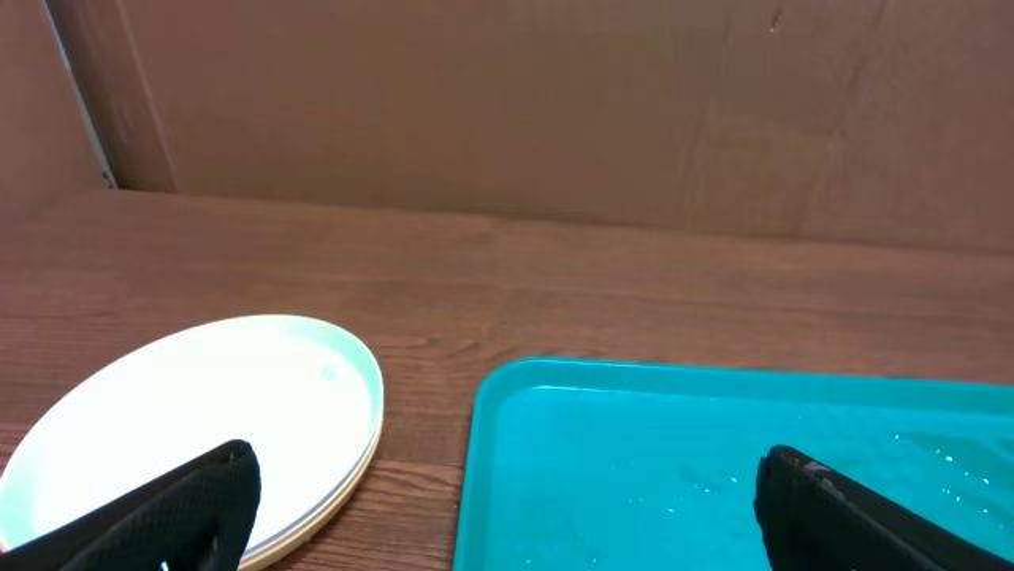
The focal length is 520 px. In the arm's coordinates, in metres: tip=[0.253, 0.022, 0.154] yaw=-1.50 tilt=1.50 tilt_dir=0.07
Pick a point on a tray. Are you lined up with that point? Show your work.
Tray: pixel (715, 460)
Going straight down, the gripper lands: below the image
Error right in the image ≈ 0.135 m
Error up in the image ≈ 0.150 m
Image right, in the arm's axes = (cos(yaw), sin(yaw)) = (cos(-1.50), sin(-1.50)) = (0.071, -0.997)
Image up, in the arm's axes = (-sin(yaw), cos(yaw)) = (0.997, 0.071)
Move = error right × image right + error up × image up = 0.135 × (0.071, -0.997) + 0.150 × (0.997, 0.071) = (0.159, -0.124) m
Target = tip + move = (0.253, 0.022) + (0.159, -0.124) = (0.412, -0.102) m
Distance to move = √(0.159² + (-0.124)²) = 0.202 m
Lined up (within 0.02 m)? 0.202 ≥ 0.02, so no
